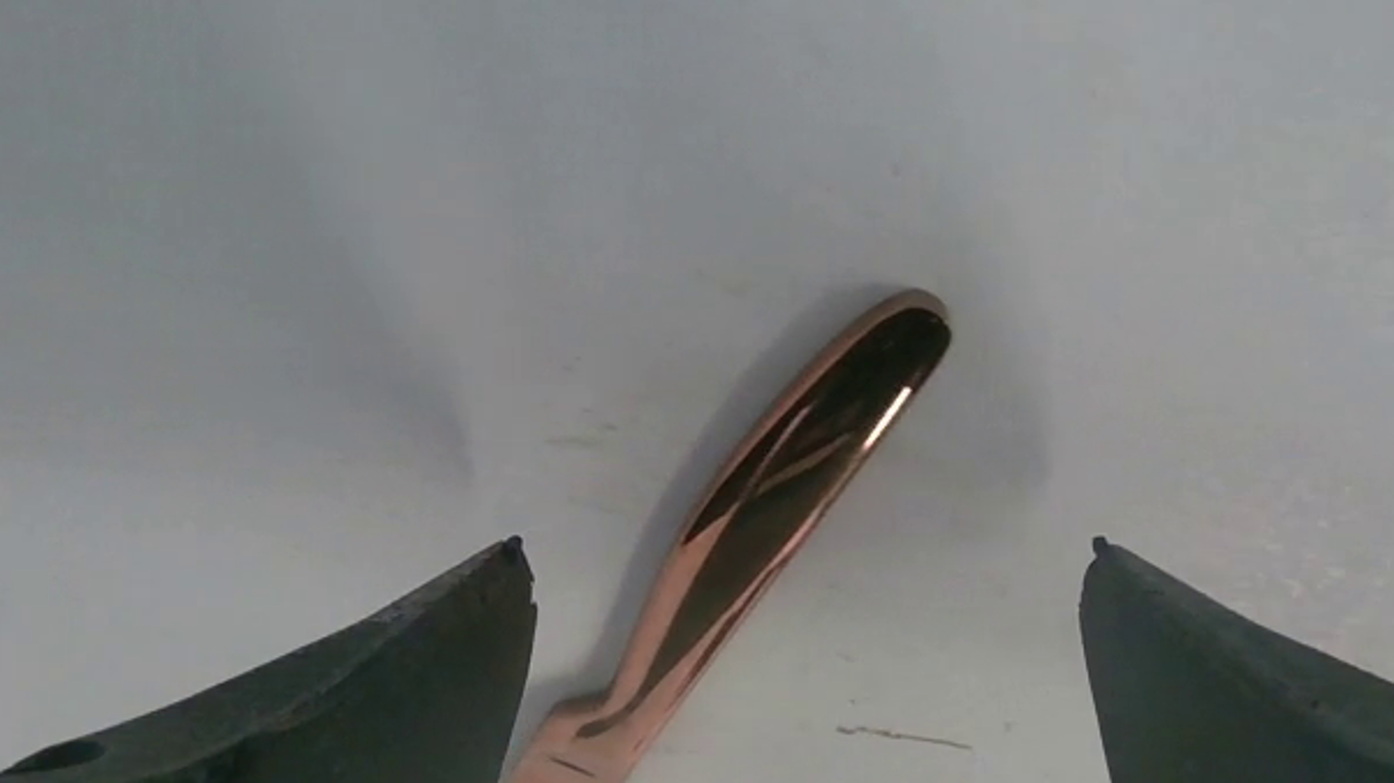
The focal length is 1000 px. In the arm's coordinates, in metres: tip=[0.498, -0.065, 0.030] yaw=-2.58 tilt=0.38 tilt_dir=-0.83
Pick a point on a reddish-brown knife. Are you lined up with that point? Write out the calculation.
Reddish-brown knife: at (811, 441)
Spot straight below the gripper: (811, 527)
Error right in the image ≈ 0.000 m
Error up in the image ≈ 0.015 m
Image right, in the arm's axes = (cos(yaw), sin(yaw)) = (cos(-2.58), sin(-2.58)) = (-0.846, -0.533)
Image up, in the arm's axes = (-sin(yaw), cos(yaw)) = (0.533, -0.846)
Move = error right * image right + error up * image up = 0.000 * (-0.846, -0.533) + 0.015 * (0.533, -0.846) = (0.008, -0.013) m
Goal = tip + move = (0.498, -0.065) + (0.008, -0.013) = (0.506, -0.078) m
Length of the move = sqrt(0.008^2 + (-0.013)^2) = 0.015 m
Lined up (within 0.02 m)? 0.015 < 0.02, so yes
